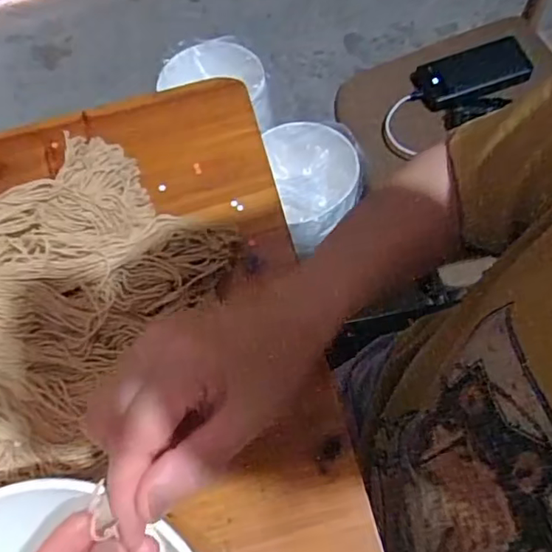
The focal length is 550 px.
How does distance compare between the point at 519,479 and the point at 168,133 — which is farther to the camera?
the point at 168,133

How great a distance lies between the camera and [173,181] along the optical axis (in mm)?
463

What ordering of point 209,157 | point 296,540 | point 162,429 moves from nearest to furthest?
point 162,429, point 296,540, point 209,157

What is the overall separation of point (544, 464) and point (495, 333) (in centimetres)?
6.7

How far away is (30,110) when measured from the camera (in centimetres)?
156.3

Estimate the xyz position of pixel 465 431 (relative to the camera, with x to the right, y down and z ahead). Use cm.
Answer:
(10.7, 8.8, 31.5)

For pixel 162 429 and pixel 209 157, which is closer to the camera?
pixel 162 429

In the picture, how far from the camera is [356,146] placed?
78.9 cm

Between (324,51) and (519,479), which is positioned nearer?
(519,479)

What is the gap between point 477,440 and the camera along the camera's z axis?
305 millimetres

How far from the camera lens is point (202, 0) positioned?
4.924 ft

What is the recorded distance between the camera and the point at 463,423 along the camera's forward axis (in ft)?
1.040

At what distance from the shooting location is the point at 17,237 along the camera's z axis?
0.401m

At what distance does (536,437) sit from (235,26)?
4.727ft

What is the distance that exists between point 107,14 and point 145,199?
4.400ft

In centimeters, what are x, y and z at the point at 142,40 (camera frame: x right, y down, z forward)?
(-36.5, -64.4, 151.8)

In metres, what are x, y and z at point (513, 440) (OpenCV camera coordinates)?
(0.121, 0.084, 0.282)

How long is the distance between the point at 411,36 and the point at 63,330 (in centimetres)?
136.9

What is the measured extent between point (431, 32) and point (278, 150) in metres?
0.911

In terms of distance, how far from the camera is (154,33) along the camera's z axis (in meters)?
1.509

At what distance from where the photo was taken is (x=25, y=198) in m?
0.420

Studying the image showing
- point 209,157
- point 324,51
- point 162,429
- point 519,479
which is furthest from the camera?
point 324,51

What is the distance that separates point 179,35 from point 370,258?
134.5 cm
